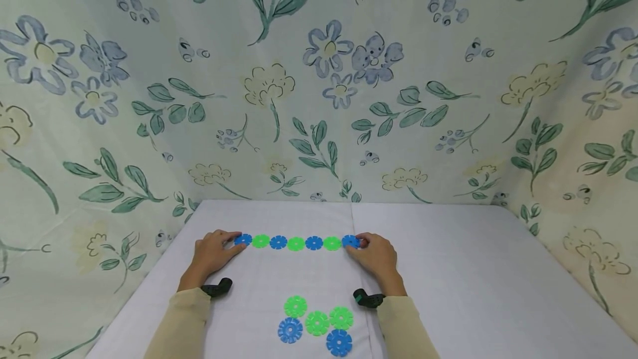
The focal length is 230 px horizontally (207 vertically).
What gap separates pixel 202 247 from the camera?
1.910ft

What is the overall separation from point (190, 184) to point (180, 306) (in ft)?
1.325

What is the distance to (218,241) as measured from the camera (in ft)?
1.963

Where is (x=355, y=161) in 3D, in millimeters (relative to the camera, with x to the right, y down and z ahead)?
(119, -58, 675)

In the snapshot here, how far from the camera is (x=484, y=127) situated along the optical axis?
0.591 meters

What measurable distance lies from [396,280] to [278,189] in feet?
1.430

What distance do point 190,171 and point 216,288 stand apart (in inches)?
15.62

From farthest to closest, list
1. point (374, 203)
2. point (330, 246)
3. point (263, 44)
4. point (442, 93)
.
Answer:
1. point (374, 203)
2. point (330, 246)
3. point (442, 93)
4. point (263, 44)

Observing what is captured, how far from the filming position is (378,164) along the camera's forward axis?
67.8cm

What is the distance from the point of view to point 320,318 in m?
0.478

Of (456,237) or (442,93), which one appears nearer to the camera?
(442,93)

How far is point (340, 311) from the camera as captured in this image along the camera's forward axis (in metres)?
0.487

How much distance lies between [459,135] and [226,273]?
0.700m

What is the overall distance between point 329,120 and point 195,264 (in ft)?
1.643

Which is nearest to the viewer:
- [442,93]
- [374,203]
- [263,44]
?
[263,44]

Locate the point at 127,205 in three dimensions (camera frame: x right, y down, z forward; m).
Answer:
(-0.410, 0.064, 0.513)

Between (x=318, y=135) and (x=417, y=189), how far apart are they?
36.5 centimetres

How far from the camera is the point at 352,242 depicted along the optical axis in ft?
2.062

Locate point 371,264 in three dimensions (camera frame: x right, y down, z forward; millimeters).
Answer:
(129, 215, 533)

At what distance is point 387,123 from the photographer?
59.6cm

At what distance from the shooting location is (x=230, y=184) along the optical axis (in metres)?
0.747

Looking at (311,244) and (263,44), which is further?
(311,244)

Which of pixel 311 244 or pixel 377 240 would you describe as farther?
pixel 311 244
